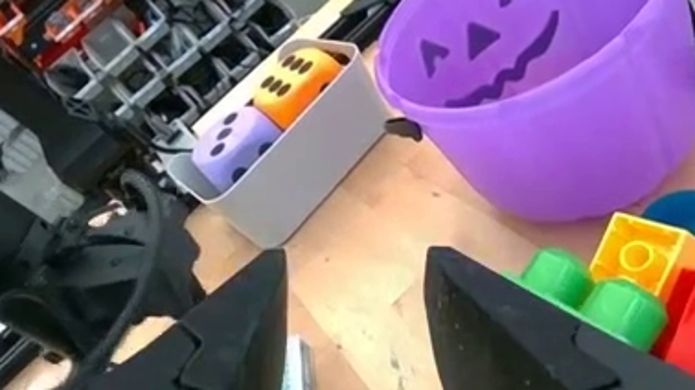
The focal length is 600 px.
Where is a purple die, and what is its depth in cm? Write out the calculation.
Location: (230, 146)
Endpoints: (204, 173), (263, 114)
Size in the image = √((263 - 204)² + (173 - 114)²) = 83 px
True size ≈ 7.5 cm
Depth = focal length · true size / size in the image = 600 · 7.5 / 83 = 54.2 cm
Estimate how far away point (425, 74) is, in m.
0.419
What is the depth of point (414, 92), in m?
0.402
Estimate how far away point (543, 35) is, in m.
0.439
